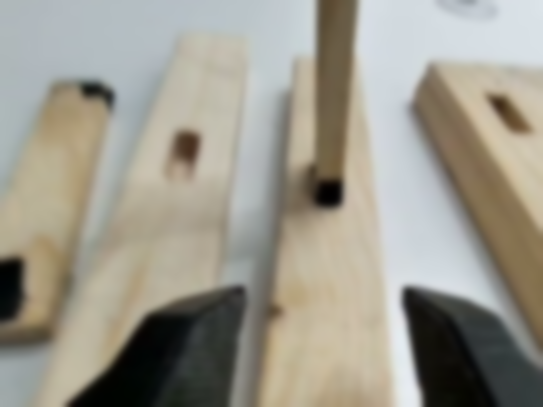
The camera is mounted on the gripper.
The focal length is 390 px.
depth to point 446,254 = 6 inches
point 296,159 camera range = 7 inches
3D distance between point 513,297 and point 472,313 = 4 inches
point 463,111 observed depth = 8 inches
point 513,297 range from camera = 6 inches
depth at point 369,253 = 5 inches
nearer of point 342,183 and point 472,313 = point 472,313
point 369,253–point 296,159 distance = 2 inches
